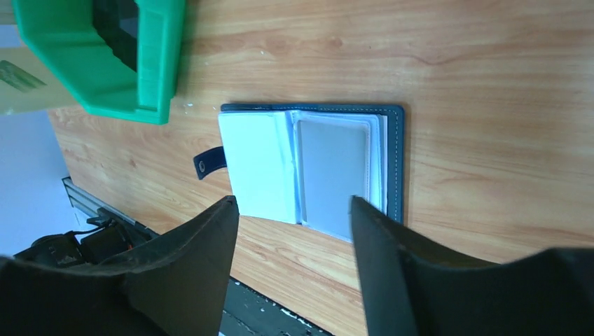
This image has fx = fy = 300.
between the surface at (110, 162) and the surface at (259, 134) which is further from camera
The surface at (110, 162)
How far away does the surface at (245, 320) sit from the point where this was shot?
0.382 m
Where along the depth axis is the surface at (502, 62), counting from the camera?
0.141 m
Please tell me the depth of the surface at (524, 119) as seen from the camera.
0.143 m
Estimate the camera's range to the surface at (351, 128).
0.189 m
